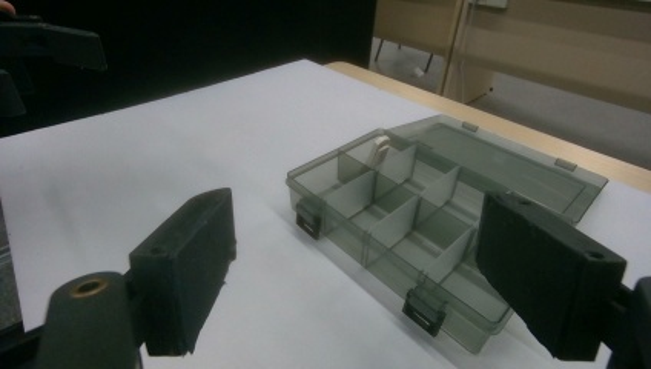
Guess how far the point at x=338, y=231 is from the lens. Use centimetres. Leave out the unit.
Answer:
26.4
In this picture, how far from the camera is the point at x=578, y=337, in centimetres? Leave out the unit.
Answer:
6.3
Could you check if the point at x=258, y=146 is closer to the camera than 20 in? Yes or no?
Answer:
Yes.
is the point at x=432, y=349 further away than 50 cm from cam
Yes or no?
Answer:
No.
